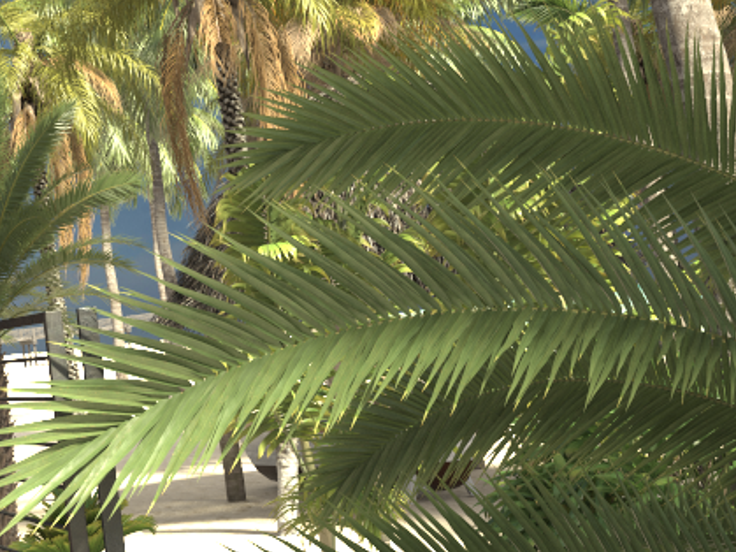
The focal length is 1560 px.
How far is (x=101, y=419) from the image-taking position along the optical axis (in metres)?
2.56

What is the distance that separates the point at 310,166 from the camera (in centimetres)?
400

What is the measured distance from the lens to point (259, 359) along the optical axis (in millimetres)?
2627

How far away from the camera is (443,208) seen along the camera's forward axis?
9.27 feet

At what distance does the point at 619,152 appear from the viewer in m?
3.70

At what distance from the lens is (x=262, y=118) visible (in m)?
3.99

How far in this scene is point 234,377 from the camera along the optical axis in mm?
2585

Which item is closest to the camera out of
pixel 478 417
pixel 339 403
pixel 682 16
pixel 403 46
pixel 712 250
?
pixel 339 403

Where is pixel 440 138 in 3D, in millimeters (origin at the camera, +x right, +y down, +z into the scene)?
(175, -339, 3856)

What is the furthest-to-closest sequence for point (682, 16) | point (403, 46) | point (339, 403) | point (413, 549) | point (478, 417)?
point (682, 16), point (478, 417), point (403, 46), point (413, 549), point (339, 403)

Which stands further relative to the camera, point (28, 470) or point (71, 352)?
point (71, 352)

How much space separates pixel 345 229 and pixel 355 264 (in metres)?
11.2

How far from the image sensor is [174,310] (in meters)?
2.62

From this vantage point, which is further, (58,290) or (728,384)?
(58,290)

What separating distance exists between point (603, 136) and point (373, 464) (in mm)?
1391

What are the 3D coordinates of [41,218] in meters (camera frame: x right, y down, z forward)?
(-3.71, -0.64, 17.49)

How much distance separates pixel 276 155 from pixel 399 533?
1145 mm

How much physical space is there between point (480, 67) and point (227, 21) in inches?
631

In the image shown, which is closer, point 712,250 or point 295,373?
point 295,373

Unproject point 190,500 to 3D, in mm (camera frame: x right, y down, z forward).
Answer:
(-2878, 3621, 25394)

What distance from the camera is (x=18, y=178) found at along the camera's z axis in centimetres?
1866

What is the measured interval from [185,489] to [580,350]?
25.1m

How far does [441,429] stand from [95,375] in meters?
2.00
